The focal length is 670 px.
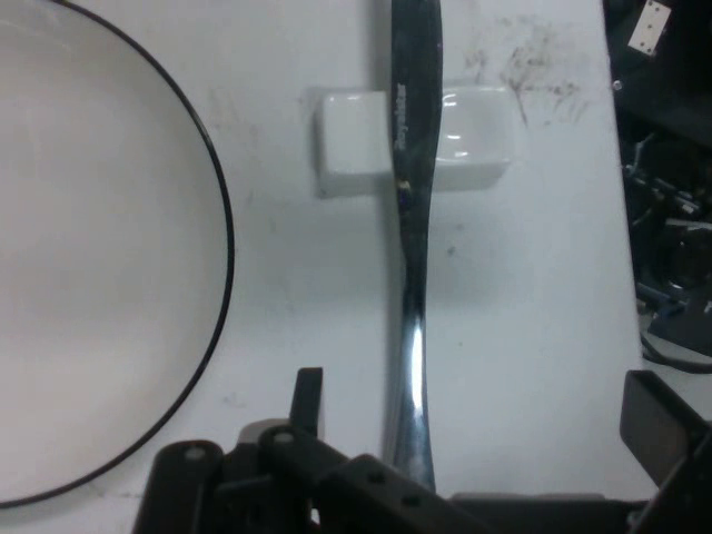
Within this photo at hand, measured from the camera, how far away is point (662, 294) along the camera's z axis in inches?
25.17

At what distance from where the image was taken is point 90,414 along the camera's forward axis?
0.255m

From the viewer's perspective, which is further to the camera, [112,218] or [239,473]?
[112,218]

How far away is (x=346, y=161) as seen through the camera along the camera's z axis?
0.249m

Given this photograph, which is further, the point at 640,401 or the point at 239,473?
the point at 640,401

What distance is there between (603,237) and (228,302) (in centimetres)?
14.9

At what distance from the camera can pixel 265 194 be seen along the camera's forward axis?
0.262 metres

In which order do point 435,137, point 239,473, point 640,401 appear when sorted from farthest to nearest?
point 435,137 → point 640,401 → point 239,473

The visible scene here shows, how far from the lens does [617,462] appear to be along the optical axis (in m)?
0.270

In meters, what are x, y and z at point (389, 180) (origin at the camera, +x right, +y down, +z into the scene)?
(0.013, -0.033, 0.257)

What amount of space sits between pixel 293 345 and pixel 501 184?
0.104m

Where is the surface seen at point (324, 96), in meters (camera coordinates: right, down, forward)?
(-0.013, -0.067, 0.263)

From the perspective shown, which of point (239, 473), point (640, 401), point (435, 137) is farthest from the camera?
point (435, 137)

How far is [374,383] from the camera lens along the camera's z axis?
26.4 centimetres

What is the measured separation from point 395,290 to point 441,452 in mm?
66

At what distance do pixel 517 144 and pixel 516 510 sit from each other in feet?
0.609

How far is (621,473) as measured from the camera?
270 mm

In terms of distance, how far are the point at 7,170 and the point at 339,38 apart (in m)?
0.135

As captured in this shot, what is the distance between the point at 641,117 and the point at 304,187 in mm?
435

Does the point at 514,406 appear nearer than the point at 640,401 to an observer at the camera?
No

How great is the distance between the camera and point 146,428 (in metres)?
0.253

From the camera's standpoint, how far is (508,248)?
26.7 centimetres

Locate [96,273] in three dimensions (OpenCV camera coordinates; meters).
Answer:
(-0.098, 0.003, 0.256)
